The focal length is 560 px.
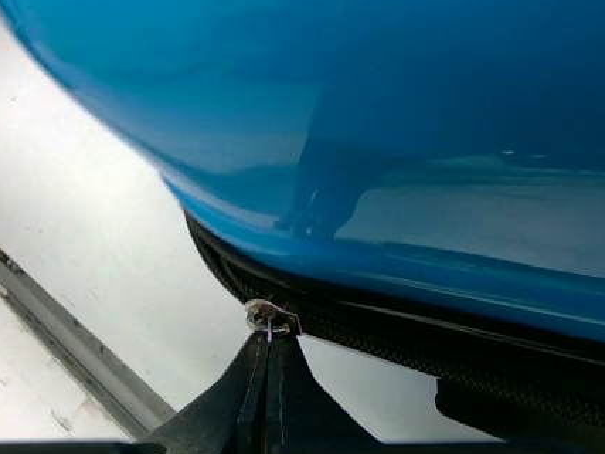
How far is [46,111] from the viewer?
0.402 metres

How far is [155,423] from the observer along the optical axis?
287 mm

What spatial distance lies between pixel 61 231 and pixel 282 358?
0.930 ft

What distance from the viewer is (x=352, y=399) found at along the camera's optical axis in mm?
253

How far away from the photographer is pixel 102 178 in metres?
0.358

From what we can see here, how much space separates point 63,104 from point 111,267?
0.139m

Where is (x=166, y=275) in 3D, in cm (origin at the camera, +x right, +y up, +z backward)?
(-7.7, -2.8, -31.4)

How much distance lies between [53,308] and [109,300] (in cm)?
4.5

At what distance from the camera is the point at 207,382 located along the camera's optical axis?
28.3 cm

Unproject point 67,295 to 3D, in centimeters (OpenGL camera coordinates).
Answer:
(-14.4, -4.2, -33.8)

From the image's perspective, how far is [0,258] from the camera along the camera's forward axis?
371mm

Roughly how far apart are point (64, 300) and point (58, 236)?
0.044 meters

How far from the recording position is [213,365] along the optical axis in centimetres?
28.5

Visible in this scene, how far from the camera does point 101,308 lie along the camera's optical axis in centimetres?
32.4

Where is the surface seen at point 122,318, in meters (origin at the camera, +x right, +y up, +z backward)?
(-0.103, -0.052, -0.316)

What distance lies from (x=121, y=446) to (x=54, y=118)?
40.6cm

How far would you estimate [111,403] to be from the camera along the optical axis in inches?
11.80

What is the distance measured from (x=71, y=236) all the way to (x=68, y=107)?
100 millimetres
